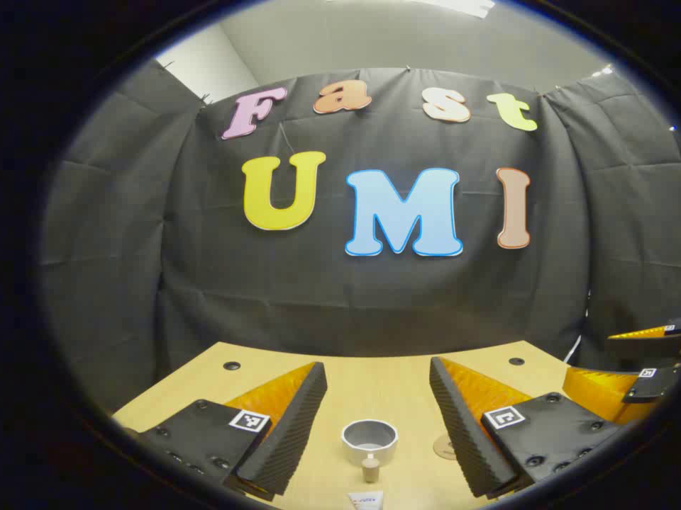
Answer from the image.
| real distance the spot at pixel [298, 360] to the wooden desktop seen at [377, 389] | 0.29 metres. |
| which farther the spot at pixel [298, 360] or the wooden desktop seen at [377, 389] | The spot at pixel [298, 360]. |
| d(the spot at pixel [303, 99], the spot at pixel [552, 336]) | 1.55 metres. |
